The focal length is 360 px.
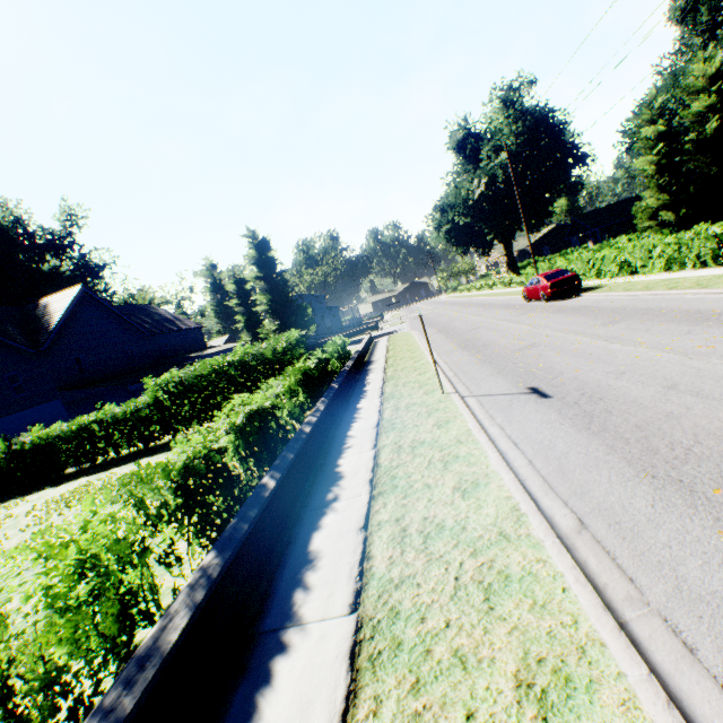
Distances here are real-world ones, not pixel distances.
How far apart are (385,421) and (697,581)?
6.40 meters

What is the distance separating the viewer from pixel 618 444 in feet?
16.8

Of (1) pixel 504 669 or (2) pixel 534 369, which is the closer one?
(1) pixel 504 669

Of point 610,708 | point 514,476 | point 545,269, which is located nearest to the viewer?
point 610,708

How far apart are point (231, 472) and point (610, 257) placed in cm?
2412

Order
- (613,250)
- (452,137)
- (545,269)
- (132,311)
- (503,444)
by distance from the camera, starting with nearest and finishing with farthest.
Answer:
(503,444), (613,250), (545,269), (132,311), (452,137)

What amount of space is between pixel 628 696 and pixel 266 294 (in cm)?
4447

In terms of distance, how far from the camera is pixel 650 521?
3652mm

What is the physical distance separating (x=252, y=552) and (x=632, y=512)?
4357mm

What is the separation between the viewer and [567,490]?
4.50 m

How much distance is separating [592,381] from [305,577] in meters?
6.78

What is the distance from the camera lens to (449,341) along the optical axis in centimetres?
1862

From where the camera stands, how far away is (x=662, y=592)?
115 inches

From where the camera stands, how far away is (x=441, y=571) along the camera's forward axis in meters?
3.73

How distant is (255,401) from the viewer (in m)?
7.83

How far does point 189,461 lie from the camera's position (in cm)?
483

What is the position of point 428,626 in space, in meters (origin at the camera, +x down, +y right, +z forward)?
(2.32, 0.59, 3.16)

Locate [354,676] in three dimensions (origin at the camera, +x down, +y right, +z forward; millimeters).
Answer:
(2563, -60, 2945)

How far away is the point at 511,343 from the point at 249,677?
12.7 meters

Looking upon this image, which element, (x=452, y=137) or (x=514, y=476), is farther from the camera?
(x=452, y=137)

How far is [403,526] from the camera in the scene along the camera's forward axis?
464 cm

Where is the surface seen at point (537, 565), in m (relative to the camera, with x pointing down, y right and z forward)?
(1.93, 1.66, 3.43)

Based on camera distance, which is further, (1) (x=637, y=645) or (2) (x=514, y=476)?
(2) (x=514, y=476)
